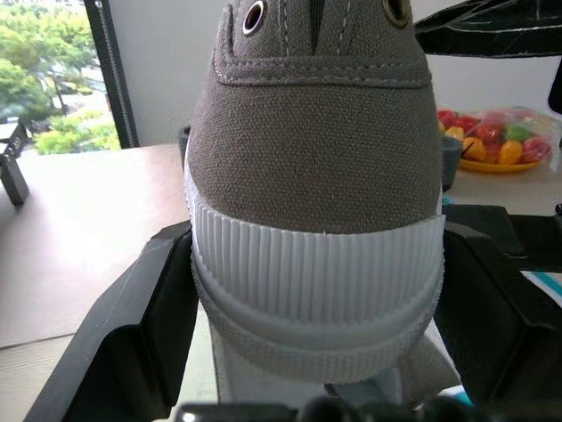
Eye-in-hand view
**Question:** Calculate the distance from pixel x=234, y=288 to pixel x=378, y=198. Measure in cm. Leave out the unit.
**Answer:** 3.2

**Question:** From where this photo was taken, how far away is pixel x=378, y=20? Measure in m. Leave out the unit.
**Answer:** 0.064

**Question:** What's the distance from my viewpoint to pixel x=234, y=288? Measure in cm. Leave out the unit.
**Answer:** 6.9

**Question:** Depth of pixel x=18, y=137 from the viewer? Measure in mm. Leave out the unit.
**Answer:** 439

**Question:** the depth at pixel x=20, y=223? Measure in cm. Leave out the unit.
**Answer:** 38.9

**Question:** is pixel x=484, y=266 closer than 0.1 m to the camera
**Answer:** yes

